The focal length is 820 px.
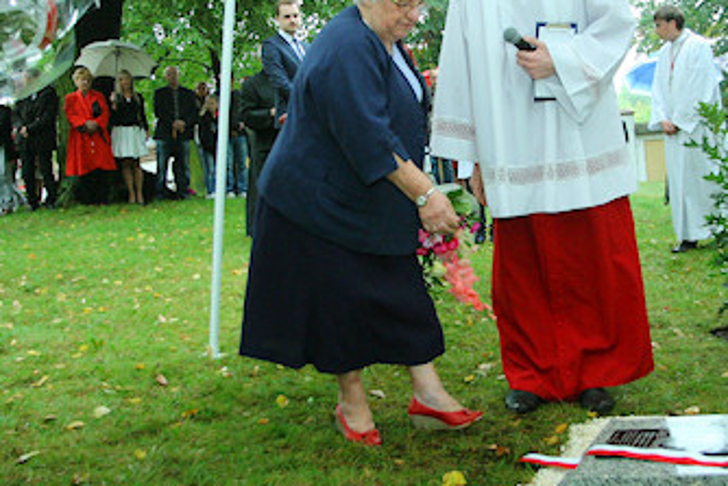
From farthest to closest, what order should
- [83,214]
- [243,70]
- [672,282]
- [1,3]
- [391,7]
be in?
1. [243,70]
2. [83,214]
3. [672,282]
4. [391,7]
5. [1,3]

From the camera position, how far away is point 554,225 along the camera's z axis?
12.2 feet

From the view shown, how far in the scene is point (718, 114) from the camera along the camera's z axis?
4696 millimetres

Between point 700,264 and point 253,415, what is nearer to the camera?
point 253,415

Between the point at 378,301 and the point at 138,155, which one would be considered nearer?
the point at 378,301

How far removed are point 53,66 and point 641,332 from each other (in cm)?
269

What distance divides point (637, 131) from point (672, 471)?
2049 centimetres

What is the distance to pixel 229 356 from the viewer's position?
196 inches

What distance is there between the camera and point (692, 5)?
23.4 metres

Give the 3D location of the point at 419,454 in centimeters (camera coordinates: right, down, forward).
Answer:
(24, 86, 342)

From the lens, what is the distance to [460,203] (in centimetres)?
501

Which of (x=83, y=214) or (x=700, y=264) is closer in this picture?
(x=700, y=264)

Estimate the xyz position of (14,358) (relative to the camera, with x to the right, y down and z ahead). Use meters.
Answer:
(-2.07, 0.67, 5.15)

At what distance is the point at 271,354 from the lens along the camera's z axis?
131 inches

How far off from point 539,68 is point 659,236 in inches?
249

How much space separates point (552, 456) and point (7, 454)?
2256mm

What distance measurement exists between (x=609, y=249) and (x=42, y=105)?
12.2 m

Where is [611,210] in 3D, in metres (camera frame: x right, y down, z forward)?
(1.14, -0.15, 3.70)

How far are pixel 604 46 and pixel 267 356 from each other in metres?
1.99

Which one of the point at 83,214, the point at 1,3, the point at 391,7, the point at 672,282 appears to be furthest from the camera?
the point at 83,214

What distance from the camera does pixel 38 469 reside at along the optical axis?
3.44m

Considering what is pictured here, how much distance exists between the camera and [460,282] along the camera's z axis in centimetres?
389

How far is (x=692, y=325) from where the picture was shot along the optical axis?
5.22m
